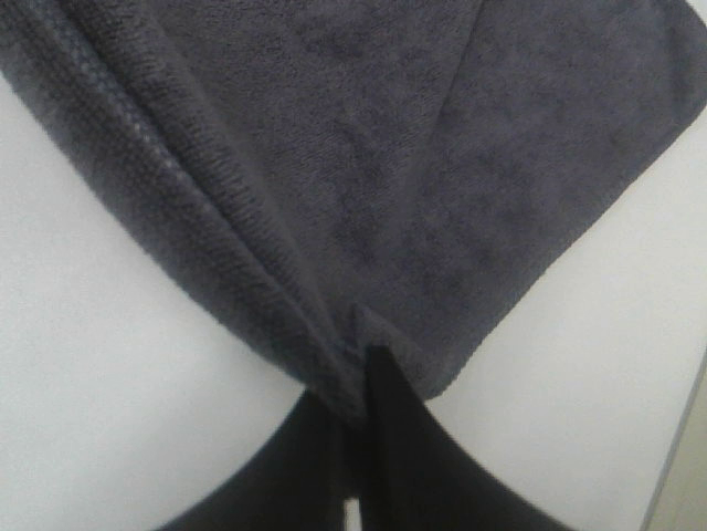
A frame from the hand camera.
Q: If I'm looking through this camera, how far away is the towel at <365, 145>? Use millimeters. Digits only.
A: 167
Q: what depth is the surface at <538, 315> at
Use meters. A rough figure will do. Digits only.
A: 0.19
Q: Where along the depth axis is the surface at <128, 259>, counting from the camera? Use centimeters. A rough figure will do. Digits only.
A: 14
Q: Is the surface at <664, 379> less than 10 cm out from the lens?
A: No
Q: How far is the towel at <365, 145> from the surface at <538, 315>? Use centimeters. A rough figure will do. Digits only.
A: 8
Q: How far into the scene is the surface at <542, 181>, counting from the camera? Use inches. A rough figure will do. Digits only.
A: 8
